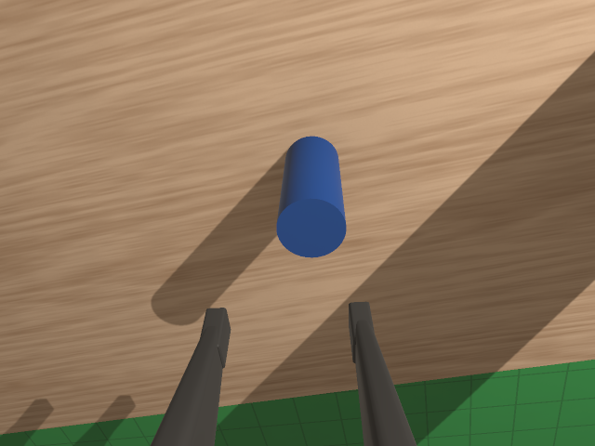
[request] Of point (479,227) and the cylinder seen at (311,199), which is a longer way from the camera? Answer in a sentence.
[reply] Point (479,227), it's more distant.
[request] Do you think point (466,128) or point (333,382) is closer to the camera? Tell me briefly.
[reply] Looks like point (466,128).
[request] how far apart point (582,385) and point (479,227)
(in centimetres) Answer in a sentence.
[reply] My estimate is 16.7 centimeters.
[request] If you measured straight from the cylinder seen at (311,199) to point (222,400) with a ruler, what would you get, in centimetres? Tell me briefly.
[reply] ~23.3 centimeters
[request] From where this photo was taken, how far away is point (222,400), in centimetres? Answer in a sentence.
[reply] Point (222,400) sits about 34.6 centimeters away.
